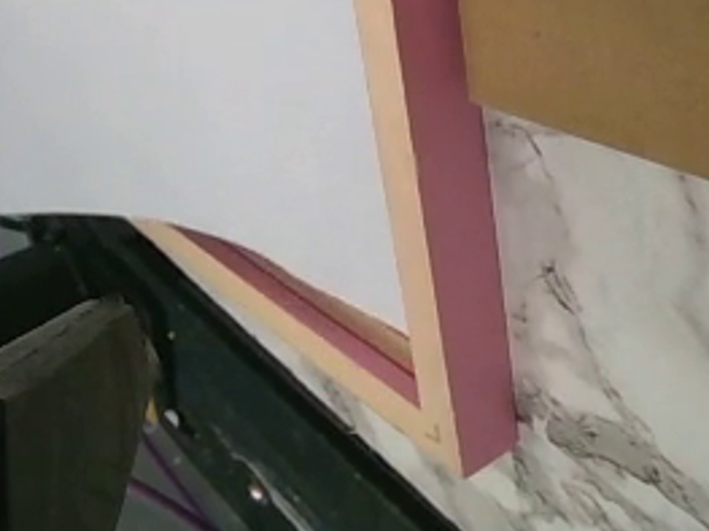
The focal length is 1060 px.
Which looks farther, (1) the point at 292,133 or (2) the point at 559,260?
(1) the point at 292,133

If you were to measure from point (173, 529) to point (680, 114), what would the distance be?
0.604 metres

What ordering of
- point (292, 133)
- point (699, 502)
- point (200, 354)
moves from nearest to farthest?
point (699, 502) < point (292, 133) < point (200, 354)

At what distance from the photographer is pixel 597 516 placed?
0.272 metres

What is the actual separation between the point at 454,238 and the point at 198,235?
6.41 inches

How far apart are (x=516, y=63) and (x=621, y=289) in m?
0.054

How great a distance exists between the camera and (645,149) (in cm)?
19.5

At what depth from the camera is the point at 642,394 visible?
235mm

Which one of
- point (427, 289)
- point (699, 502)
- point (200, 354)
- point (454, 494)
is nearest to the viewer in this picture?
point (699, 502)

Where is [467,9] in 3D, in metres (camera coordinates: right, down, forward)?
(0.024, -0.055, 0.223)

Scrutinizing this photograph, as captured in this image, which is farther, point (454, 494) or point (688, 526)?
point (454, 494)

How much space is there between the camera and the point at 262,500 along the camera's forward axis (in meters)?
0.515

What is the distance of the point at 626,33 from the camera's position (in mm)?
186

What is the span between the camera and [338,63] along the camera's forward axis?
26.4 centimetres

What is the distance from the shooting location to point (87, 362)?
0.432 feet

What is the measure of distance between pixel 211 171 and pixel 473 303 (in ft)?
0.346

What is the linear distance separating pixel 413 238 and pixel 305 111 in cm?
5.5

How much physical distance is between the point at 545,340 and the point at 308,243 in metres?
0.088

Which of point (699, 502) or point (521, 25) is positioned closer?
point (521, 25)

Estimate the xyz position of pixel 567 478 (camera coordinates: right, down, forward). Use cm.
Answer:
(5.6, 5.6, 27.8)

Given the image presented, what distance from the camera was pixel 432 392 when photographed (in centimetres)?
27.7

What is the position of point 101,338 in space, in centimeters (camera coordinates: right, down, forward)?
(-3.1, 0.9, 13.5)

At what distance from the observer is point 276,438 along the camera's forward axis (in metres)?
0.477
